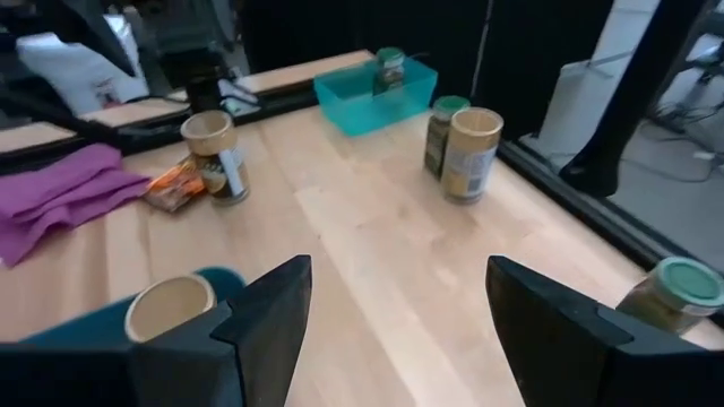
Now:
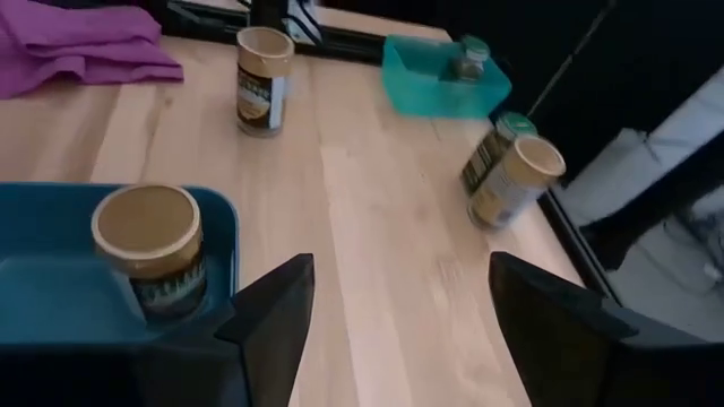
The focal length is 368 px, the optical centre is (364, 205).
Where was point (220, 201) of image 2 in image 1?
[224, 273]
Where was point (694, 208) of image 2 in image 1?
[660, 104]
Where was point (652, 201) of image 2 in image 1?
[616, 116]
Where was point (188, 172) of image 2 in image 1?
[189, 260]
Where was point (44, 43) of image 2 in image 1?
[28, 207]
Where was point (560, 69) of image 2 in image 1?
[482, 38]
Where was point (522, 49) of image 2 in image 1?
[440, 35]
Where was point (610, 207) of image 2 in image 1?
[585, 137]
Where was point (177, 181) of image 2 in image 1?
[183, 271]
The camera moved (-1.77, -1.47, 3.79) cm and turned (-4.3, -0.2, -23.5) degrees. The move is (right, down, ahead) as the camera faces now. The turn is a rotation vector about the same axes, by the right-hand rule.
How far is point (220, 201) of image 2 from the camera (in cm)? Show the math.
In image 1: (224, 273)
Lens distortion: small
Without the rotation = (224, 273) rotated by (4.3, 0.2, 23.5) degrees = (216, 185)
Disparity in y = 185 − 201 = -16 px
Pixels from centre = 185 − 205 = -20 px
Depth = (focal length × move down − pixels from centre × move ahead) ÷ disparity = (368 × (-1.47) − (-20) × 3.79) ÷ (-16) = (-540.96 − (-75.8)) ÷ (-16) = -465.16 ÷ (-16) = 29.1 cm
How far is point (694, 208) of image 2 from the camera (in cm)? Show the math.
In image 1: (660, 104)
Lens distortion: small
Without the rotation = (660, 104) rotated by (4.3, 0.2, 23.5) degrees = (687, 204)
Disparity in x = 687 − 694 = -7 px, too small to triangulate
Depth by eye ≈ 223.0 cm
